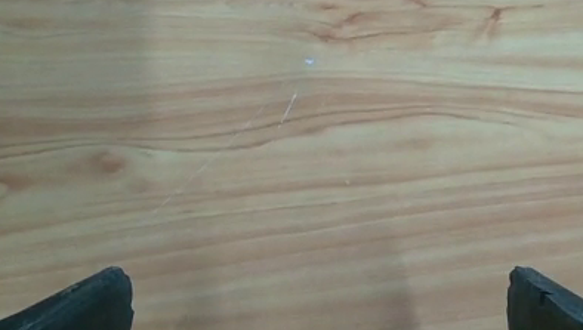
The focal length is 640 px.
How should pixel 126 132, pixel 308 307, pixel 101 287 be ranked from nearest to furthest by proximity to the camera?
pixel 101 287
pixel 308 307
pixel 126 132

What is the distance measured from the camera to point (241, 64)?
24.1 centimetres

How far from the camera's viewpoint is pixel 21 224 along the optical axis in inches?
7.93

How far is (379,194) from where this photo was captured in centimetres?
22.3

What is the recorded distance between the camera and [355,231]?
0.705 feet

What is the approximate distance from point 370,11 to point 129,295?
0.529 feet

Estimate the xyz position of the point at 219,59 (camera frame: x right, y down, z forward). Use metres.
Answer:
(-0.026, -0.038, 0.240)

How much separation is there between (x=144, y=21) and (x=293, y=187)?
0.279 ft

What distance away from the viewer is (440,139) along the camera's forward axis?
9.34 inches

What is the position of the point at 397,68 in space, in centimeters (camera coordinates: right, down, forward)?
(4.2, -3.8, 25.0)

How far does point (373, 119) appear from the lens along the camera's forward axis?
23.7 centimetres

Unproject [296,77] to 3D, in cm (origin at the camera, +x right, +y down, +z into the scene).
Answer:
(0.3, -3.2, 24.1)

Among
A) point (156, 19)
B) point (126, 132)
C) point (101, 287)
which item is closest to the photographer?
point (101, 287)

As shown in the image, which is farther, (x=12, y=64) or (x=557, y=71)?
(x=557, y=71)

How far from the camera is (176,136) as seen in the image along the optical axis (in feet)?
0.730

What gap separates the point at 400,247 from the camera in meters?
0.214

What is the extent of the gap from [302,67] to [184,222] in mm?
77

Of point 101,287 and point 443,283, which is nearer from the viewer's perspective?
point 101,287

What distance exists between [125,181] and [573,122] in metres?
0.174

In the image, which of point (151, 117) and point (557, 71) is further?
point (557, 71)

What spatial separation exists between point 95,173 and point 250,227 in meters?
0.053

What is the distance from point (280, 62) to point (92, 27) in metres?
0.069

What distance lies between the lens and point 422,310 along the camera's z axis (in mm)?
205
